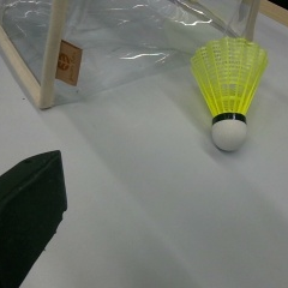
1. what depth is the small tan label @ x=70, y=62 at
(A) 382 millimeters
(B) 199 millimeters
B
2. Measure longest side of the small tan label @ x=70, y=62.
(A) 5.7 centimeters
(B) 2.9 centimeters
B
